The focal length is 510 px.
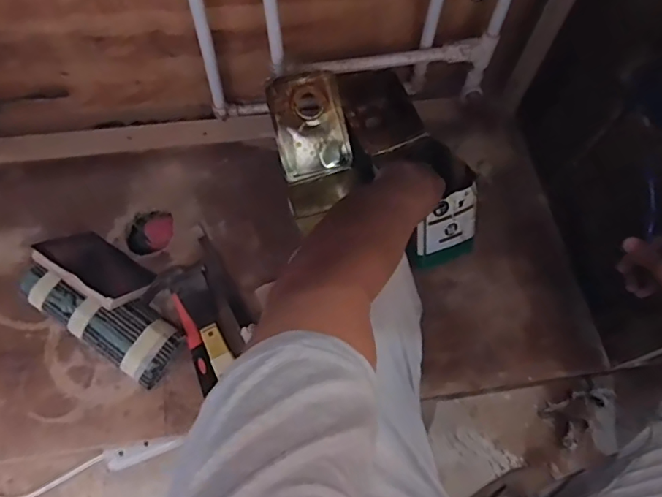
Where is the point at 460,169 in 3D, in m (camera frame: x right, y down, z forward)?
(0.194, -0.117, 0.757)

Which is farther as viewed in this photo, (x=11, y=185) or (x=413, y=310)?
(x=11, y=185)

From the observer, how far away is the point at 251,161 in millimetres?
921

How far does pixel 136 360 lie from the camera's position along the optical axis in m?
0.71

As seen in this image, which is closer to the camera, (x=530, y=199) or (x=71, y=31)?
(x=71, y=31)

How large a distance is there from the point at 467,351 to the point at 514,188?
34.4 centimetres

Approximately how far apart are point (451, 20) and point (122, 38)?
550 mm

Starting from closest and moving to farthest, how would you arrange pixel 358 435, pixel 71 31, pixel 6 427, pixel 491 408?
1. pixel 358 435
2. pixel 6 427
3. pixel 71 31
4. pixel 491 408

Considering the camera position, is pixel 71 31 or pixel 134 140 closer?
pixel 71 31

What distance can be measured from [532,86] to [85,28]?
741 mm

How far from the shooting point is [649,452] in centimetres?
47.6

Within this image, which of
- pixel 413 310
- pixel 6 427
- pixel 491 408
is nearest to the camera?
pixel 413 310

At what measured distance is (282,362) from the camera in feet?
0.82

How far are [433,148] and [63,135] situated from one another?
64.5cm

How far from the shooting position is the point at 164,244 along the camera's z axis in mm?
846

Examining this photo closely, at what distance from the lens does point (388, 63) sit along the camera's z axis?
2.784ft

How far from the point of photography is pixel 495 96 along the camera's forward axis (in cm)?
95.6

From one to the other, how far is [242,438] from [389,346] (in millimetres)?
263

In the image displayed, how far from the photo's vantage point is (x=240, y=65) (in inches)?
34.68

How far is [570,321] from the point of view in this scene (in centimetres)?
80.6

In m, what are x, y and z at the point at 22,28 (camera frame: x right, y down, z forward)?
(-0.463, -0.329, 0.760)

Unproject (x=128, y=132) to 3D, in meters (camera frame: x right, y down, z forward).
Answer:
(-0.362, -0.207, 0.904)

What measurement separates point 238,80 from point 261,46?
9.1 cm
